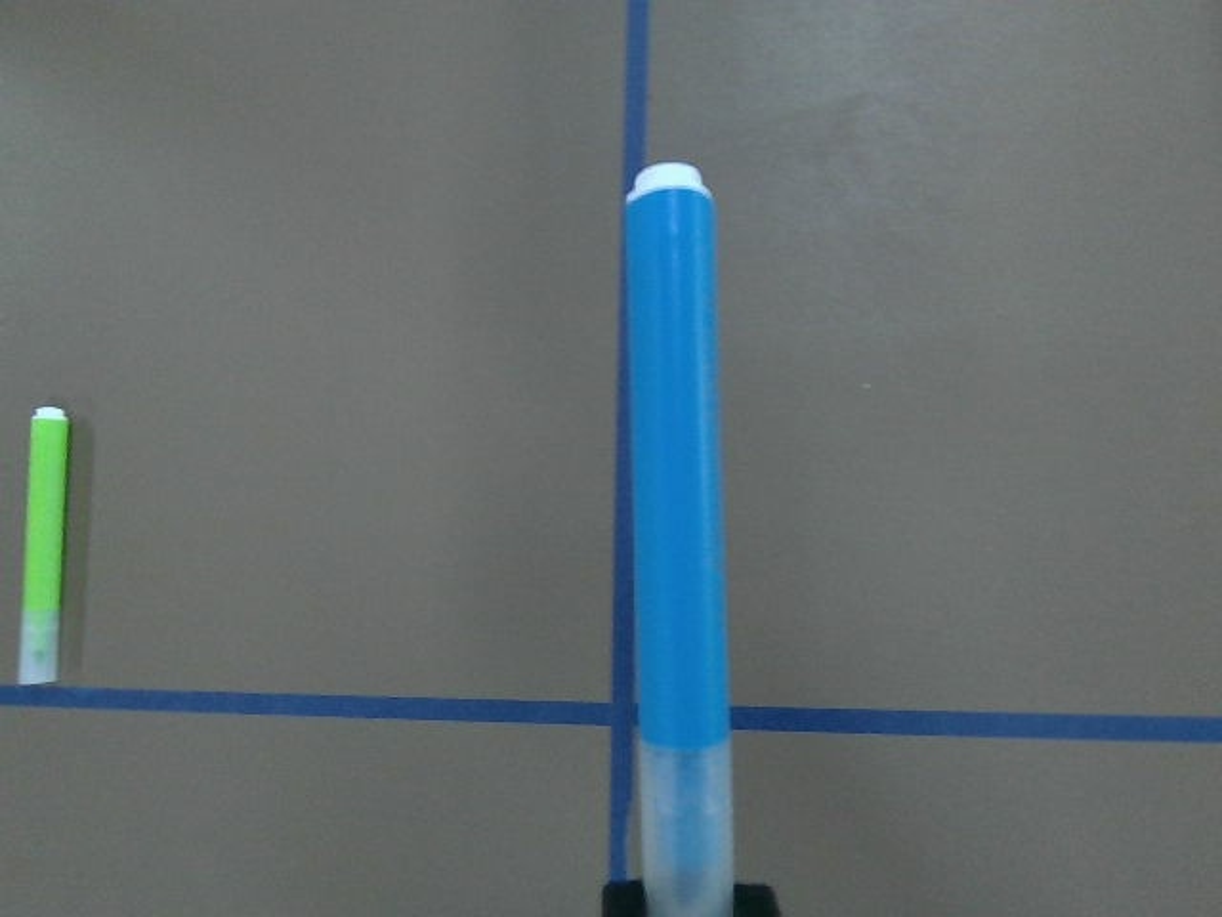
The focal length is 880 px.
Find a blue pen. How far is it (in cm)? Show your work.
Location: (673, 228)
Edges: (634, 541), (722, 538)
Apparent size = sqrt((722 - 634)^2 + (541 - 538)^2) = 88 px
Actual size ≈ 1.5 cm
Distance from the camera = focal length * actual size / apparent size = 880 * 1.5 / 88 = 15.0 cm
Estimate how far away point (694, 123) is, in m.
0.389
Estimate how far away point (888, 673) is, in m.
0.361
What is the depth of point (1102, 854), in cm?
34.3
